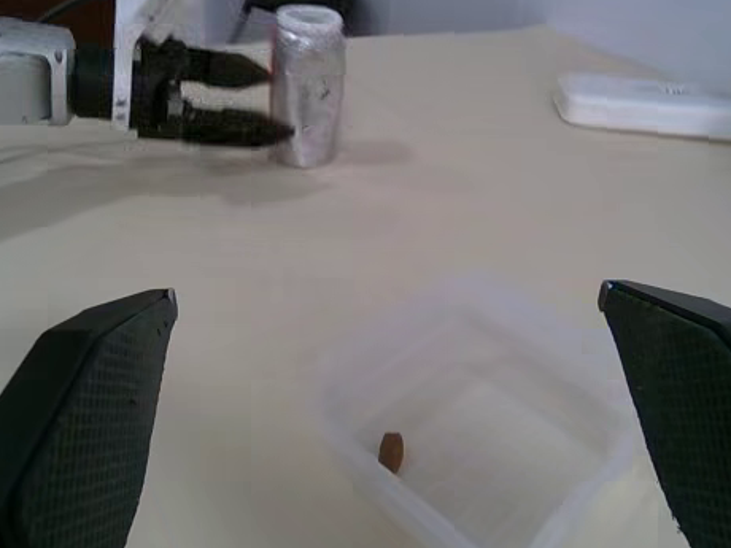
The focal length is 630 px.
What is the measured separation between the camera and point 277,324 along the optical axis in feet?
1.04

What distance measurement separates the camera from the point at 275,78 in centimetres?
43.5

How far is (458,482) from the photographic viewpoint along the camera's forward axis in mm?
251

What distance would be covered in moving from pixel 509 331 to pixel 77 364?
28.3 cm

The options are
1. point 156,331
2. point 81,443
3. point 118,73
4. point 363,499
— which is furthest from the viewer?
point 118,73

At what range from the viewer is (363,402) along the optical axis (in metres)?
0.28

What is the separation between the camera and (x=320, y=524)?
0.753 ft

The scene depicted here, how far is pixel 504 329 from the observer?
33.1 centimetres

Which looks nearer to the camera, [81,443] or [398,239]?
[81,443]

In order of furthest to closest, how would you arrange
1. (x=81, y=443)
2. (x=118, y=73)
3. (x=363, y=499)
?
1. (x=118, y=73)
2. (x=363, y=499)
3. (x=81, y=443)

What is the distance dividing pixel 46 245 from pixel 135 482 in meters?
0.32

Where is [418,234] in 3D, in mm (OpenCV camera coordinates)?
(34, -26, 408)

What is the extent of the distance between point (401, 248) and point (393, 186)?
8.5 centimetres

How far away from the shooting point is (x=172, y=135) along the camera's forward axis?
1.300 feet

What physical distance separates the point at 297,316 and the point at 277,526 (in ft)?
0.39

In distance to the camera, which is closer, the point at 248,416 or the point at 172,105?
the point at 248,416

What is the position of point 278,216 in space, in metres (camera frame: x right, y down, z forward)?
(-0.057, -0.038, 0.407)

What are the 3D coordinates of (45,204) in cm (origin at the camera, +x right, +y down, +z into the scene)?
(-20.6, -4.5, 39.2)

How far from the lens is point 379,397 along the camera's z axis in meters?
0.28

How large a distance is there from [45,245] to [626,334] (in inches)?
13.60

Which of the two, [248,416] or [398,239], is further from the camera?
[398,239]

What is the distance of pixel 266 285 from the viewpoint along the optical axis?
13.58 inches

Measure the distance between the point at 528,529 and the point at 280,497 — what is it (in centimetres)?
9.2
